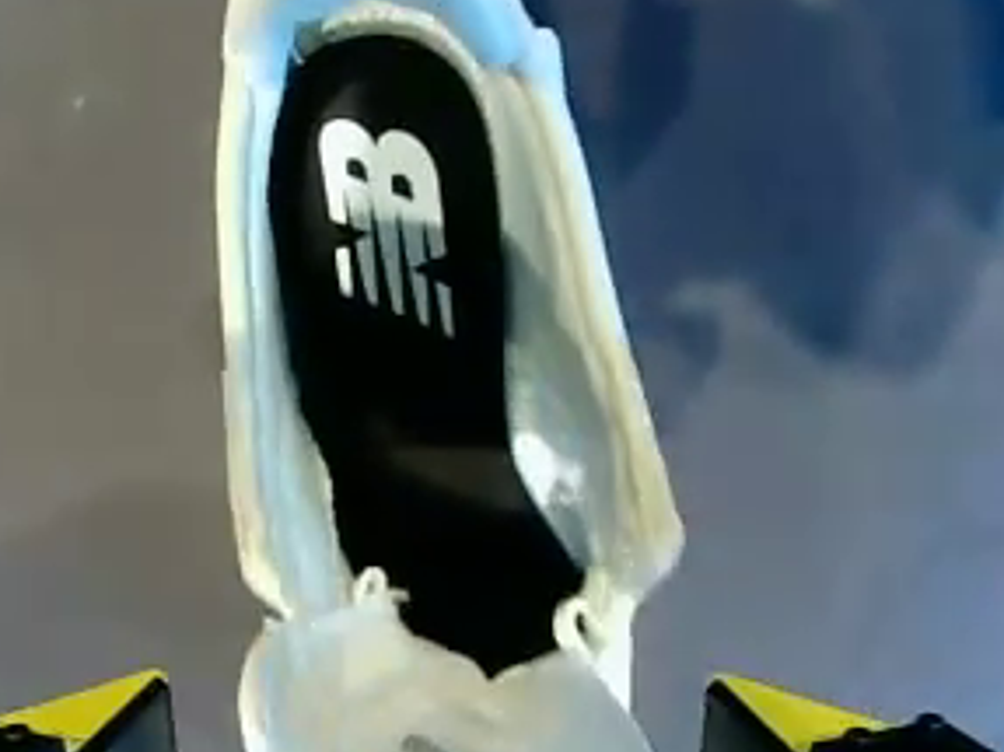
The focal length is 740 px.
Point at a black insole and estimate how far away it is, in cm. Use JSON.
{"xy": [379, 173], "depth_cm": 17.5}
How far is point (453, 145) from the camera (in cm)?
17.1
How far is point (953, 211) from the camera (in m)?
0.22
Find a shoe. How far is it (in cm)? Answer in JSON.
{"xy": [397, 302], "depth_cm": 18.9}
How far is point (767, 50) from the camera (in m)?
0.20
